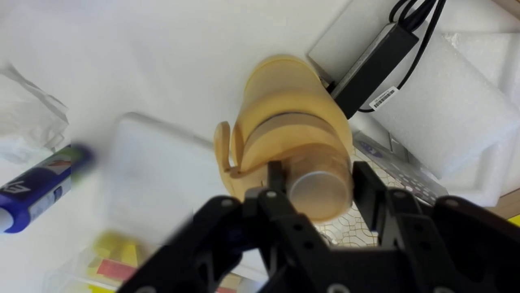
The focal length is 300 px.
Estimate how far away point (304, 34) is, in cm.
37.2
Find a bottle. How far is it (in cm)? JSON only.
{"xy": [31, 192], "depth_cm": 33.8}
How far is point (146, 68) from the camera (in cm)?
39.5
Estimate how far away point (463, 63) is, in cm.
34.0
